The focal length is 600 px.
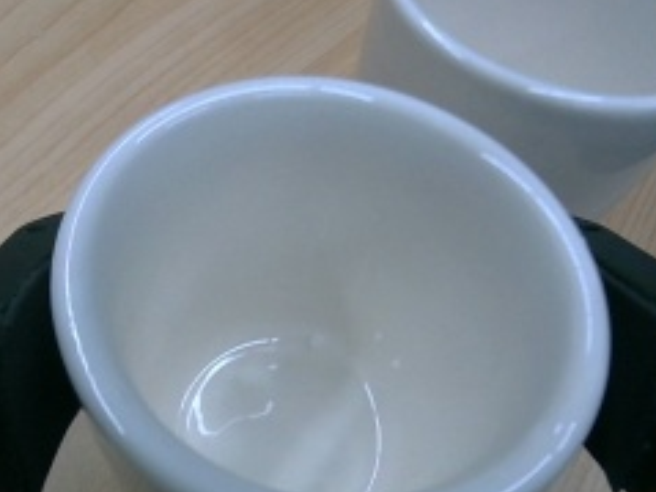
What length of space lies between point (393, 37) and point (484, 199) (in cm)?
4.2

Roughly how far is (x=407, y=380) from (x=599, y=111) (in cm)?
5.1

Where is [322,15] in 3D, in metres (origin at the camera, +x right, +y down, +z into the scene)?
(-0.003, -0.084, 0.221)

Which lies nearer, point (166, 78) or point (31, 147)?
point (31, 147)

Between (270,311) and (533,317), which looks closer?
(533,317)

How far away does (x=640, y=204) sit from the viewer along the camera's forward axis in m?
0.19

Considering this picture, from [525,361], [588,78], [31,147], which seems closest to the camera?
[525,361]

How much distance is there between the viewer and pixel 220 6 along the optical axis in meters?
0.21

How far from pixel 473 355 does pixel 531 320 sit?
0.040 feet

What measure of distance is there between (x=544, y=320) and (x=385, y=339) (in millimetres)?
32

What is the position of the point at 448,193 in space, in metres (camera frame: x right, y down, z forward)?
(0.016, -0.007, 0.083)

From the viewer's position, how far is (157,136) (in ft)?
0.25

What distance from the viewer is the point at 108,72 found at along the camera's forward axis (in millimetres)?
184

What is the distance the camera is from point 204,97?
82 mm

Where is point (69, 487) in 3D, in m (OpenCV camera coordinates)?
(-0.051, 0.048, 0.111)

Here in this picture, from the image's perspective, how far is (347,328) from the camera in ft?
0.34

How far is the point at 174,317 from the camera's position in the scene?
91 mm

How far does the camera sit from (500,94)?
0.317 ft

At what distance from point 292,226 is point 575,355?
0.143 feet

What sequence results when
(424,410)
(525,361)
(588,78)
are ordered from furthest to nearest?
(588,78)
(424,410)
(525,361)

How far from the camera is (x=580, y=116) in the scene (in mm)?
96

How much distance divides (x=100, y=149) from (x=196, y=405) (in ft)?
0.30
